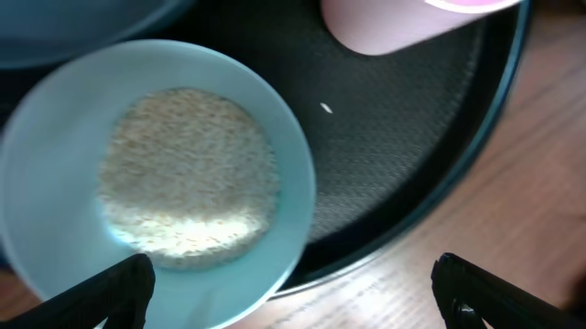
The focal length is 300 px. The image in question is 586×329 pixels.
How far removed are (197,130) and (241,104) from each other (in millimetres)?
27

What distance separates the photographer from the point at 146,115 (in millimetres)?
149

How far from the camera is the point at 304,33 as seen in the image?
0.166 m

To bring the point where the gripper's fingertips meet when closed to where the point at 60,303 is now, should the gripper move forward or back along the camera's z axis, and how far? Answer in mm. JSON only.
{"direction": "back", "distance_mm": 33}

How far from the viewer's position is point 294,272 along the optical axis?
16.1 cm

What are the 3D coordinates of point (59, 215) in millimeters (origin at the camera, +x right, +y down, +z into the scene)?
(-101, 22, 126)

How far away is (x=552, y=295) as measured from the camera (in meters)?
0.202

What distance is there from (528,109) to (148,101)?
0.755 feet

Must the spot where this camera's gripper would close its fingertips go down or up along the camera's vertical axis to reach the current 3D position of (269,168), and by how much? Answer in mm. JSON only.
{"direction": "up", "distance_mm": 32}

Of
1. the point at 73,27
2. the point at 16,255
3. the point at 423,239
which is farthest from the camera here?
the point at 423,239

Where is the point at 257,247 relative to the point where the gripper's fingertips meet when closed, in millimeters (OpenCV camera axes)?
(-19, 10, 61)

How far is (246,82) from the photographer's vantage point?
12.8cm

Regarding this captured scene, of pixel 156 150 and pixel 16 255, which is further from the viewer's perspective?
pixel 156 150

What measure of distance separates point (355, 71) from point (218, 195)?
4.09 inches

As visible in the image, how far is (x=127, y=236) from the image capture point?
0.496 feet

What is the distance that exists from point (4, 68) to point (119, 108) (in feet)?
0.137

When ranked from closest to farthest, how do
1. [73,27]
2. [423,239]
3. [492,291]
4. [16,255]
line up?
[492,291]
[16,255]
[73,27]
[423,239]

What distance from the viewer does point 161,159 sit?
0.151m

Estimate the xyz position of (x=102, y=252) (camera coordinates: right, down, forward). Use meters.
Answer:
(-0.093, 0.042, 0.141)

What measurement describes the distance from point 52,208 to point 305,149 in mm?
109

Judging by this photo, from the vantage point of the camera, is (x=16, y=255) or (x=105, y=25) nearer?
(x=16, y=255)

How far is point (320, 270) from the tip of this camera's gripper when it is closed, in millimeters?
70

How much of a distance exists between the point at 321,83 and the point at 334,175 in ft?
0.174

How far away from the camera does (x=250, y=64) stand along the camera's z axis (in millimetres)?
163

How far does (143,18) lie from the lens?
0.110 m

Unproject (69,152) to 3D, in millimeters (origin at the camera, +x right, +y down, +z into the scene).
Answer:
(-99, -6, 128)

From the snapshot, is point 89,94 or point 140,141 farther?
point 140,141
